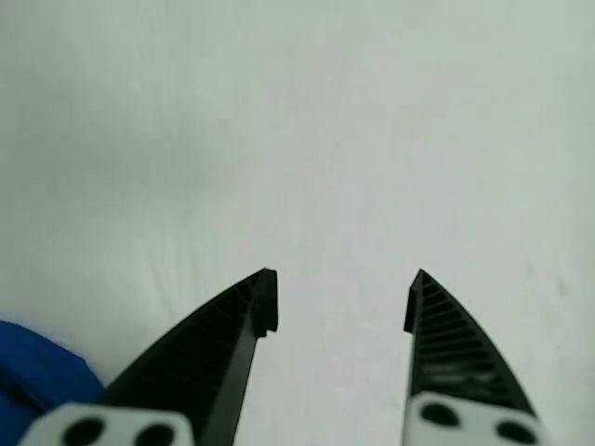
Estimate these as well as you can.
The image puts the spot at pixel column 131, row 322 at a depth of 0.24 m.
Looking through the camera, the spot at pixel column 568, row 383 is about 0.24 m away.
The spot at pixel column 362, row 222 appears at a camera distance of 0.23 m.
